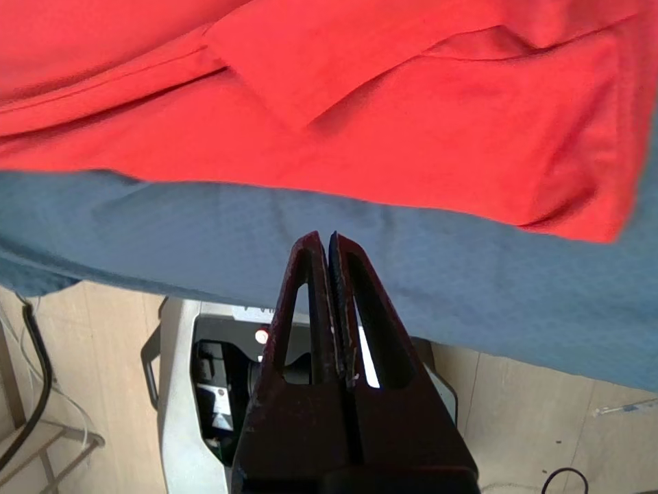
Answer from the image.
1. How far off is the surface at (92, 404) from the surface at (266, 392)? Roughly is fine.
1471 millimetres or so.
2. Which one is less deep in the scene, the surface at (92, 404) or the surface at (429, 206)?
The surface at (429, 206) is nearer.
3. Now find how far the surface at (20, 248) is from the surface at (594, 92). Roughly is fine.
They're about 431 millimetres apart.
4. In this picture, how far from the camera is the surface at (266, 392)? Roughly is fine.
Depth: 82 millimetres.
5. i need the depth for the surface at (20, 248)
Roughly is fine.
It's 369 millimetres away.
